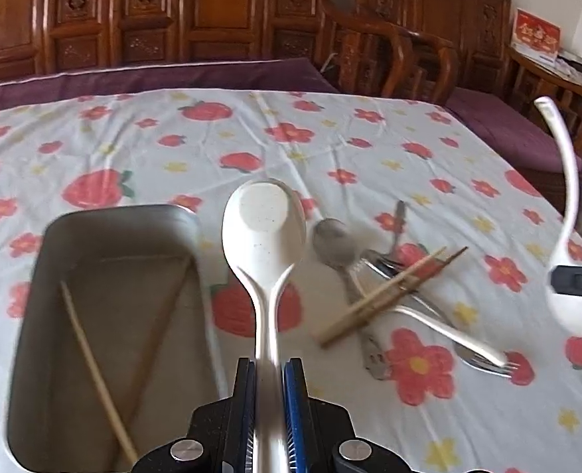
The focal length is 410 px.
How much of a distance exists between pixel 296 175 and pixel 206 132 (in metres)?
0.153

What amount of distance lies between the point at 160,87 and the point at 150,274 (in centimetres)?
79.9

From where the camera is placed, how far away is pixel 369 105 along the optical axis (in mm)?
717

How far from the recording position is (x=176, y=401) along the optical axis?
23.9 centimetres

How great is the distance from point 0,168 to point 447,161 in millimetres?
627

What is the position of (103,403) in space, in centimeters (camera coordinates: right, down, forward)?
(-12.1, 10.6, 22.7)

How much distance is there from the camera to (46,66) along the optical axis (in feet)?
3.455

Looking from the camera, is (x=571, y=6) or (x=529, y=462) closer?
(x=529, y=462)

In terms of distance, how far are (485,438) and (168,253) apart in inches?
11.46

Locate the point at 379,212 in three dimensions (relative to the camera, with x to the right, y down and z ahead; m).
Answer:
(0.097, -0.027, 0.440)

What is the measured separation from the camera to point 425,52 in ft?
2.998

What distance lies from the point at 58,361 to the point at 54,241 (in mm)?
93

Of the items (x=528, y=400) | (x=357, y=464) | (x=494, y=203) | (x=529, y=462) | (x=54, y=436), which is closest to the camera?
(x=357, y=464)

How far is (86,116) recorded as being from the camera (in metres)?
0.550

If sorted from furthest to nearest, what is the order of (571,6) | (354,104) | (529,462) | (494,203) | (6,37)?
1. (571,6)
2. (6,37)
3. (354,104)
4. (494,203)
5. (529,462)

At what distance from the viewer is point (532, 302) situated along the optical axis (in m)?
0.365

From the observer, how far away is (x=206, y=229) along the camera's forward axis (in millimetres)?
377

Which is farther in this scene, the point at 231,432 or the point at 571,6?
the point at 571,6

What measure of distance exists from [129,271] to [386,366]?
217 mm

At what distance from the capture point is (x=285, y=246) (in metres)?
0.139

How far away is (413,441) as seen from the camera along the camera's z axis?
0.782 feet

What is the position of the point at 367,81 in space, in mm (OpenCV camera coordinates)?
(193, -387, 958)

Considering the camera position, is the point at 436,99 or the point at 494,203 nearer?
the point at 494,203
